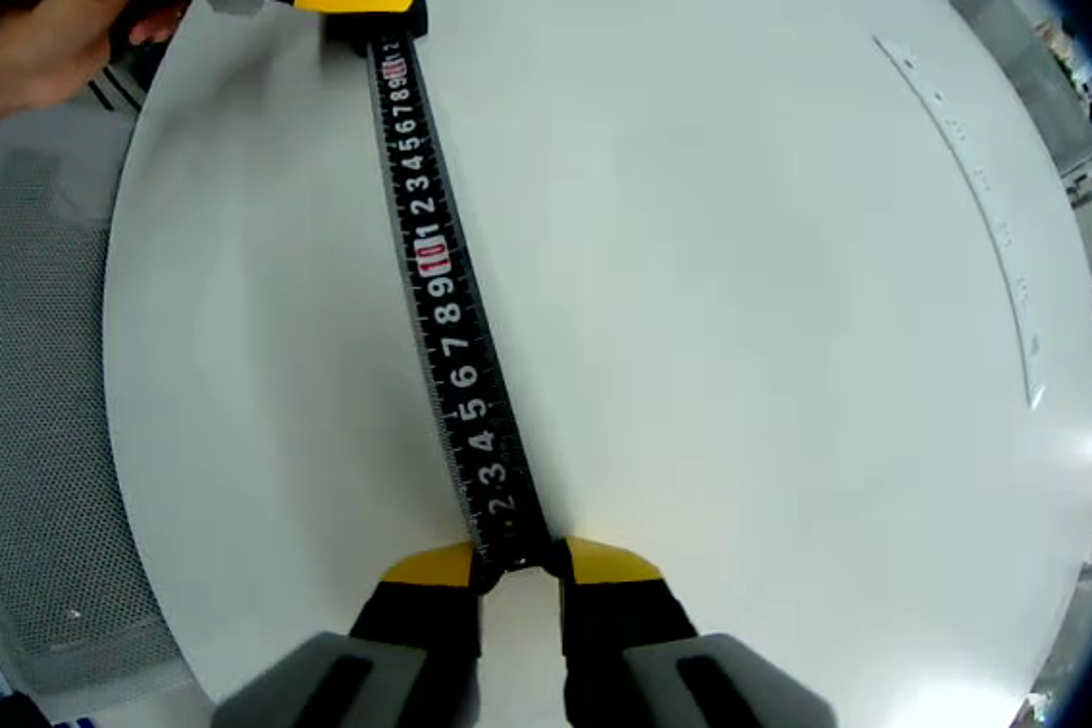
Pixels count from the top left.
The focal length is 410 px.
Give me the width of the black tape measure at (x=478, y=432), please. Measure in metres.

Roughly 0.020 m

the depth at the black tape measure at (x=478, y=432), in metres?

Roughly 0.111 m

